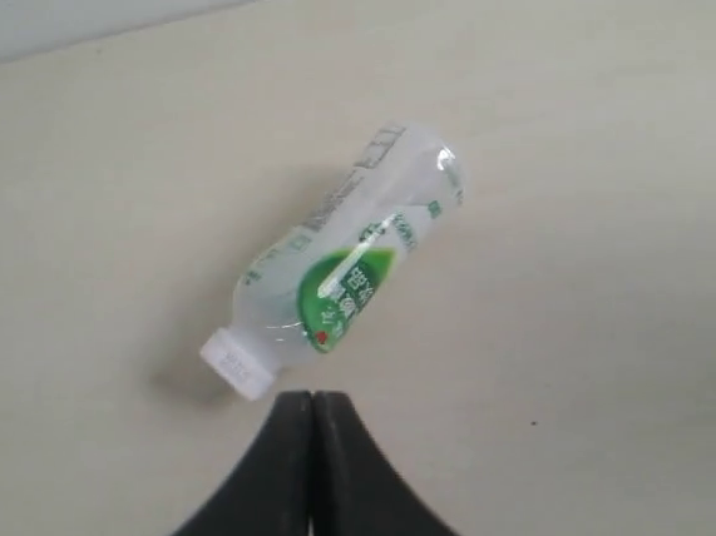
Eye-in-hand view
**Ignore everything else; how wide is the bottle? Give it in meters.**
0.06

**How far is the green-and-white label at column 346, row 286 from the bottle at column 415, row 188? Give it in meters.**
0.07

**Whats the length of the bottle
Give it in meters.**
0.17

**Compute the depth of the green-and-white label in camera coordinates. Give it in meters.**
0.32

